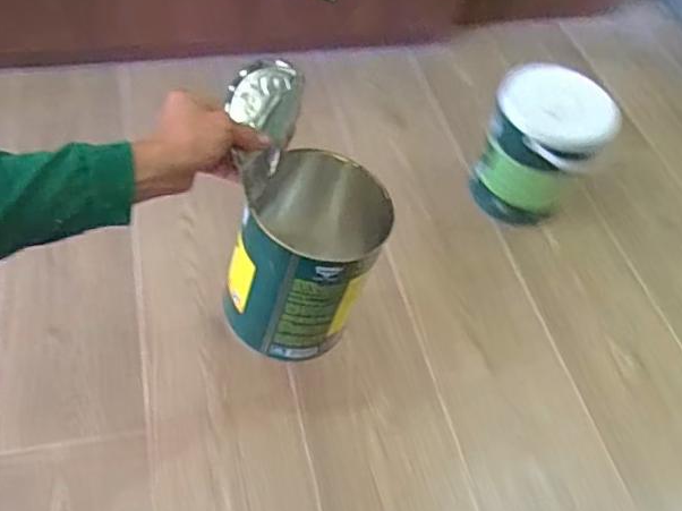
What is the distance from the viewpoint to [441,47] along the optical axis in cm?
143.7

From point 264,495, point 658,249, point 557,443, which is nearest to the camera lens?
point 264,495

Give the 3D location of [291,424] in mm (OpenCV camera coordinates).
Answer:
(-71, 231, 945)

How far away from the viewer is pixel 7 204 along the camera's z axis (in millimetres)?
475

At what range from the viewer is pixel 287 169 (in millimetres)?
756

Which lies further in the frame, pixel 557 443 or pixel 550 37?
pixel 550 37

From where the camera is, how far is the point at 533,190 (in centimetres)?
114.5

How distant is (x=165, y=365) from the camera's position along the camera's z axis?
3.084 feet

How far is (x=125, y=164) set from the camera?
1.712 feet

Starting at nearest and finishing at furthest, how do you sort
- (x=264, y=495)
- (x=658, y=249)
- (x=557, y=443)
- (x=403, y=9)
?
(x=264, y=495), (x=557, y=443), (x=658, y=249), (x=403, y=9)

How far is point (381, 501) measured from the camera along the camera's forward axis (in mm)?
894

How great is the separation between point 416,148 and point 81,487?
78.6cm

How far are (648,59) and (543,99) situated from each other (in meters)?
0.69

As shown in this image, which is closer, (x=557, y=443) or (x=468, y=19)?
(x=557, y=443)

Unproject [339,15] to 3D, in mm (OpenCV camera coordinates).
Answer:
(-5, -526, 1437)

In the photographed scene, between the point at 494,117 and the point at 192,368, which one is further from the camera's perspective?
the point at 494,117

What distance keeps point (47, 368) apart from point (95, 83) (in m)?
0.58

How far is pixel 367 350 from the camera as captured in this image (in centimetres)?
97.2

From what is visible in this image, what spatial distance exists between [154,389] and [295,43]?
3.142 feet

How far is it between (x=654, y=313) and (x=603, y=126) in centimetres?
30.3

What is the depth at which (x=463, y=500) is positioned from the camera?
883 millimetres

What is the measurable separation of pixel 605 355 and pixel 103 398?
0.74 meters

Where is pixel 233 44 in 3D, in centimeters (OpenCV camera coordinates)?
(-24.1, -47.2, 145.5)
